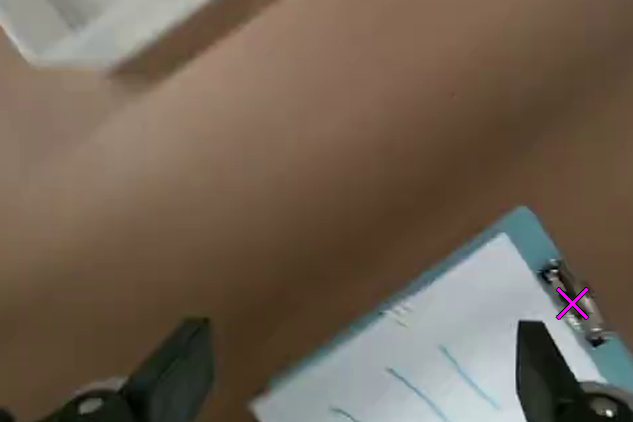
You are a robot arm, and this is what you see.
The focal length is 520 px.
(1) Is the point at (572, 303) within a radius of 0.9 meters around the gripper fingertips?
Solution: yes
